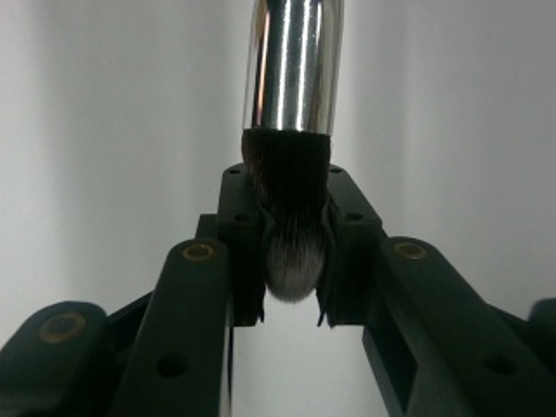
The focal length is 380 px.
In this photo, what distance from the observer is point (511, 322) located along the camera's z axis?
68mm

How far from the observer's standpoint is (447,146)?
0.187m

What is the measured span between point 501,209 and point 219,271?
0.172m

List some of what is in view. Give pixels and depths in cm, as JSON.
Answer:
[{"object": "makeup brush", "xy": [291, 157], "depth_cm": 8.3}, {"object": "bristle tuft", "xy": [292, 261], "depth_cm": 8.6}, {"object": "chrome ferrule", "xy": [292, 66], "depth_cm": 7.8}]

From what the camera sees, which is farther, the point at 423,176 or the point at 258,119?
the point at 423,176

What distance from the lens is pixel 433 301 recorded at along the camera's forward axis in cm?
6.5

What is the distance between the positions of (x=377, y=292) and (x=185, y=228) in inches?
5.10

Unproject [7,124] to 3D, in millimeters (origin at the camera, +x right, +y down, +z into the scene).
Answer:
(-136, -42, 181)

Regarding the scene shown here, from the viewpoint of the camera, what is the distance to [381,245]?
3.20 inches

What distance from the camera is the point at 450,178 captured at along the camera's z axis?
19.0cm

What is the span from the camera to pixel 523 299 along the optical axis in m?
0.202

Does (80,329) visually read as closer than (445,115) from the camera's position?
Yes

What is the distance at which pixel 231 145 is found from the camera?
185 mm

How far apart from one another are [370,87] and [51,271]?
189 millimetres

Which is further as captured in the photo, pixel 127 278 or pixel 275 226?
pixel 127 278

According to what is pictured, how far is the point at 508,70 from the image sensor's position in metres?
0.182

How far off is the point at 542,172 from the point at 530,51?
5.8cm

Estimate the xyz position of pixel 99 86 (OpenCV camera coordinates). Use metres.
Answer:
(-0.087, -0.060, 0.179)
